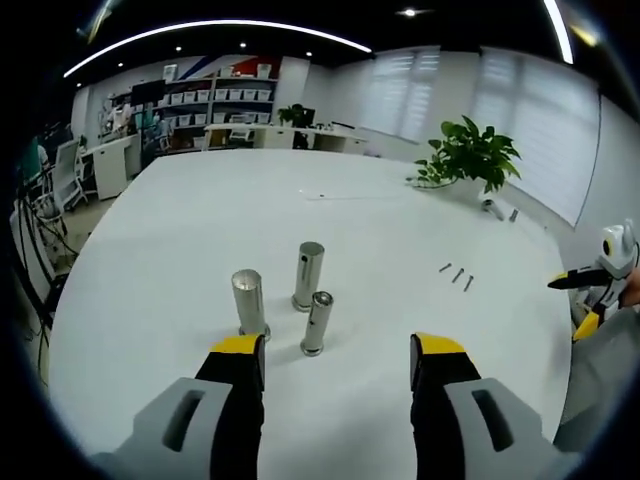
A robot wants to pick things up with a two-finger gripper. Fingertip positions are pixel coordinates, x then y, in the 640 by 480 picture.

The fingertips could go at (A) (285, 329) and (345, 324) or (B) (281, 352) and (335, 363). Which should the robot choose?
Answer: A

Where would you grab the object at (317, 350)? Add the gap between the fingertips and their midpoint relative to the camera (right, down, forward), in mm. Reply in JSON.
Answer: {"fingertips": [[292, 320], [340, 331]], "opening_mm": 35, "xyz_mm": [-13, 58, 142]}

